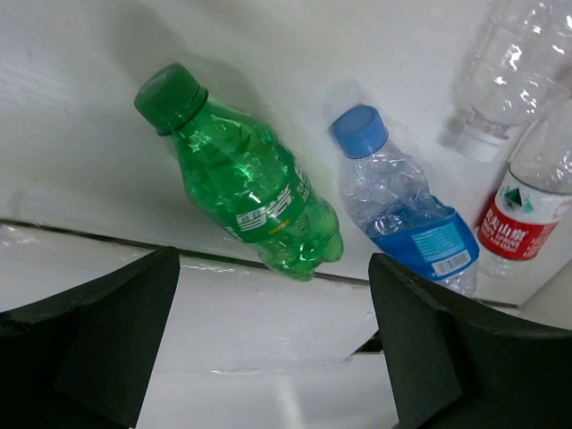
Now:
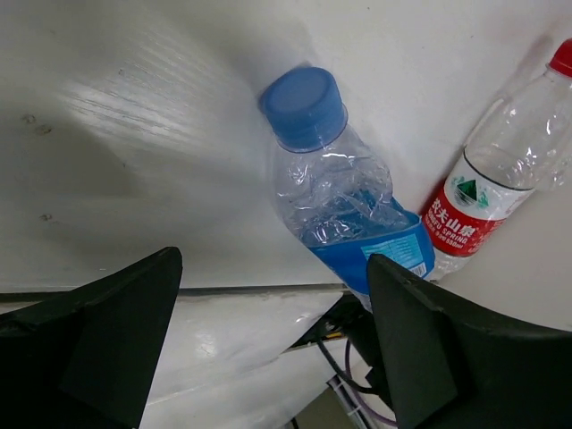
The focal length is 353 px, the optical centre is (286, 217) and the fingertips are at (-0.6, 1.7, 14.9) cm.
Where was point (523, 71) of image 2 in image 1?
[552, 93]
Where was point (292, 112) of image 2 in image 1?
[350, 132]
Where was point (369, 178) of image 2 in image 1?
[409, 178]
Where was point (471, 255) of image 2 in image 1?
[527, 260]
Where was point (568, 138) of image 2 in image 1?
out of view
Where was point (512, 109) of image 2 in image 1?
[547, 126]
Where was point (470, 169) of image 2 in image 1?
[514, 179]
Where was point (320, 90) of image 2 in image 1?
[368, 118]
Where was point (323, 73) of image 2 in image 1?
[370, 108]
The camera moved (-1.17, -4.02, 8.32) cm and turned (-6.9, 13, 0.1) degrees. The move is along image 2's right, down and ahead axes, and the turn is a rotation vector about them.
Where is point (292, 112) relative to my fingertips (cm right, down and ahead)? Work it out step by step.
Same point in image 1: (350, 132)
Lens distortion: small
With the camera's turn undone = (350, 132) rotated by (6.9, -13, -0.1) degrees = (270, 87)
Shift in y = 87 - 112 = -25 px
Pixels from centre = 87 - 217 = -130 px
Depth = (focal length * move down - pixels from centre * move ahead) / shift = (353 * (-4.02) - (-130) * 8.32) / (-25) = (-1419.06 - (-1081.6)) / (-25) = -337.46 / (-25) = 13.5 cm
Right of the camera = (x - centre x) * depth / focal length = (292 - 286) * 13.5 / 353 = 0.2 cm
Down from the camera = (y - centre y) * depth / focal length = (112 - 217) * 13.5 / 353 = -4.0 cm
Offset = (right, down, depth) - fingertips = (0.2, -4.0, 13.5) - (-0.6, 1.7, 14.9) = (0.8, -5.7, -1.4) cm
If I closed now, would that point be between the fingertips? no
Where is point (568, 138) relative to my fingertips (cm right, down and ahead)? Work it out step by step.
Same point in image 1: out of view, so can't triangulate
Depth by eye ~ 26.9 cm
Right of the camera ~ 21.9 cm
Down from the camera ~ -6.2 cm
Offset = (right, down, depth) - fingertips = (21.9, -6.2, 26.9) - (-0.6, 1.7, 14.9) = (22.5, -7.9, 12.0) cm
If I closed now, would that point be between the fingertips? no
